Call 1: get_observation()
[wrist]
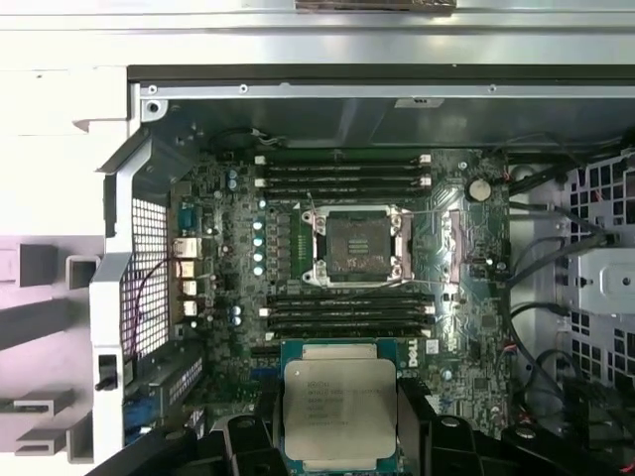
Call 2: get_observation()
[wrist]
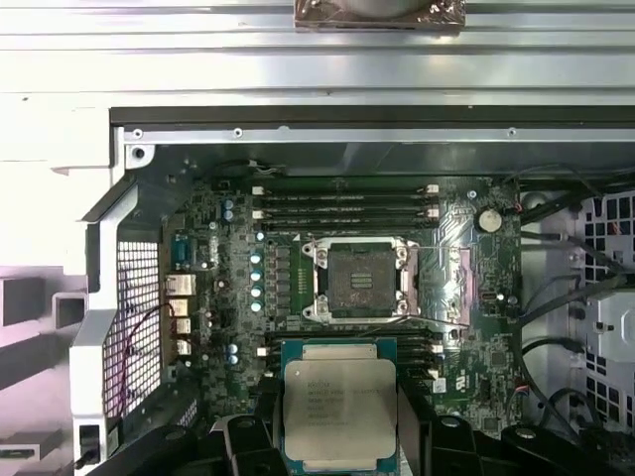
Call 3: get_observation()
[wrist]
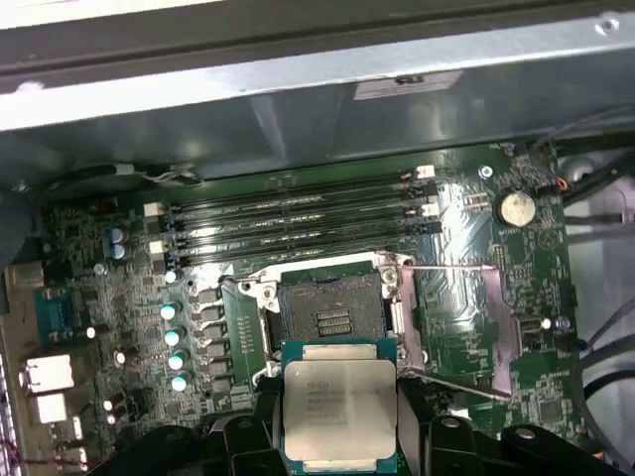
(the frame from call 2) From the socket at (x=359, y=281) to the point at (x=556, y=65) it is 0.279 m.
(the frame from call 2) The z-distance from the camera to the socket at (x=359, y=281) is 0.344 m.
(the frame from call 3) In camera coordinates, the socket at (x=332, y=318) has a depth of 0.228 m.
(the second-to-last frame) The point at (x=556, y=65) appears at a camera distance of 0.370 m.
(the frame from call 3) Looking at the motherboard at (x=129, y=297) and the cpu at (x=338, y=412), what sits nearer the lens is the cpu.
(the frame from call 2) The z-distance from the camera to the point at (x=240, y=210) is 0.346 m.
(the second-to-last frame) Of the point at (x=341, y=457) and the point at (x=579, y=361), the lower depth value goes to the point at (x=341, y=457).
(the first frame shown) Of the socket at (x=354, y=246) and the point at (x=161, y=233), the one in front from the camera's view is the point at (x=161, y=233).
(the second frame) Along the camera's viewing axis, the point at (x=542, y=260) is 0.363 m out.
